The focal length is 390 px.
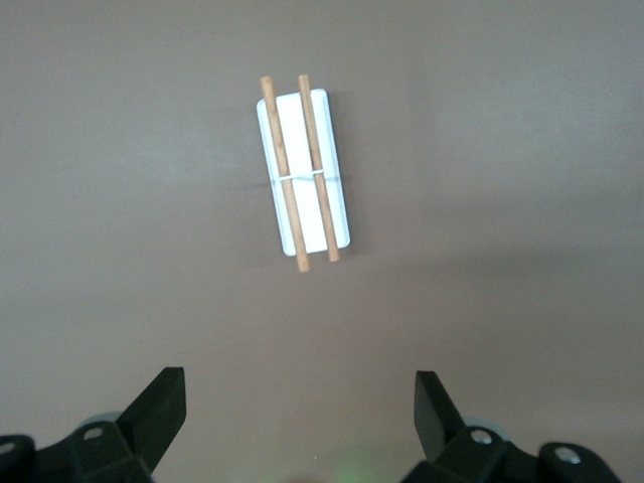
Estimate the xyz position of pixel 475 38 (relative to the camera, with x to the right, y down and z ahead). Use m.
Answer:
(0.219, -0.302, 0.564)

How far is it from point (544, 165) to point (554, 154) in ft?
0.071

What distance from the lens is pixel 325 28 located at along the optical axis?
0.566 meters

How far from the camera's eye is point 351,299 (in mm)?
638

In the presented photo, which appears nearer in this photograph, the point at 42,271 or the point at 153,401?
the point at 153,401

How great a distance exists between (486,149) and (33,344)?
81.3 cm

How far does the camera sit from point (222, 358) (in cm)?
66.2

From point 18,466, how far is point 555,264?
0.688m

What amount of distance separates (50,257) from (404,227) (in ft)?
1.895

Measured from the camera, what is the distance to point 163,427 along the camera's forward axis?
0.438 feet

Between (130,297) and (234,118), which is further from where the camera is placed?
(130,297)

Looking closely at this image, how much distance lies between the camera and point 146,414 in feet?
0.393

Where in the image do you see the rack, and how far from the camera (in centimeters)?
(302, 171), 59.7 centimeters

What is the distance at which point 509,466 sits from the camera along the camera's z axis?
0.333ft

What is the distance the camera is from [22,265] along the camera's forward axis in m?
0.638

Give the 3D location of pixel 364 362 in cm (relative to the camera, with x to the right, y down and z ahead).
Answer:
(6.7, 19.7, 65.7)

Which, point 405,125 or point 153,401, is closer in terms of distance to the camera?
point 153,401

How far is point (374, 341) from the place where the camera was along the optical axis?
0.650 metres
